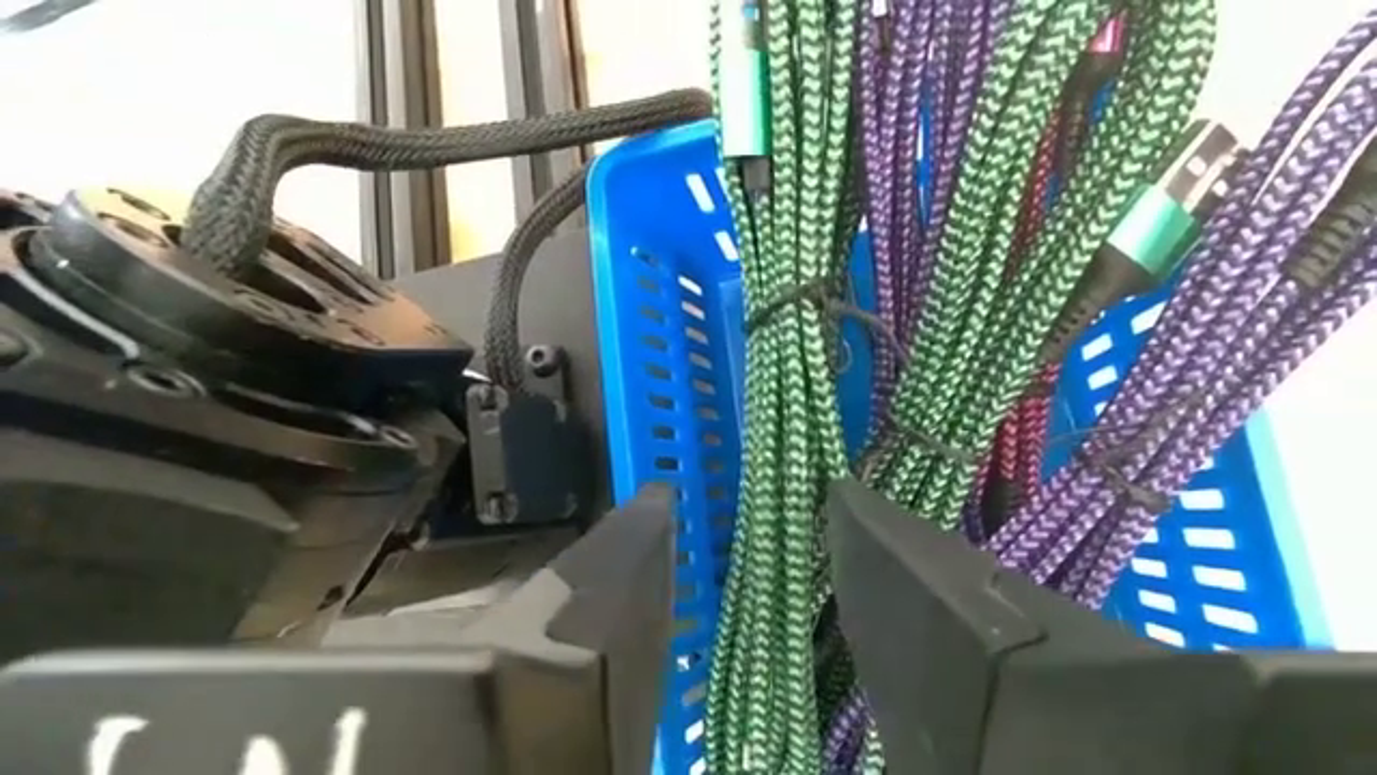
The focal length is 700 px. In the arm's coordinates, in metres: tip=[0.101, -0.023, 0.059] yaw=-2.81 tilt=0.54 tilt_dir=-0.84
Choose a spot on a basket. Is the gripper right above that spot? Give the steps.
Basket: at (1208, 595)
Going straight down, the gripper lands at: (770, 513)
Offset right in the image ≈ 0.081 m
Offset up in the image ≈ -0.016 m
Image right, in the arm's axes = (cos(yaw), sin(yaw)) = (cos(-2.81), sin(-2.81)) = (-0.946, -0.326)
Image up, in the arm's axes = (-sin(yaw), cos(yaw)) = (0.326, -0.946)
Move = offset right × image right + offset up × image up = 0.081 × (-0.946, -0.326) + (-0.016) × (0.326, -0.946) = (-0.082, -0.011) m
Goal = tip + move = (0.101, -0.023) + (-0.082, -0.011) = (0.019, -0.034) m
Length of the move = √((-0.082)² + (-0.011)²) = 0.083 m
Lined up (within 0.02 m)? 0.083 ≥ 0.02, so no
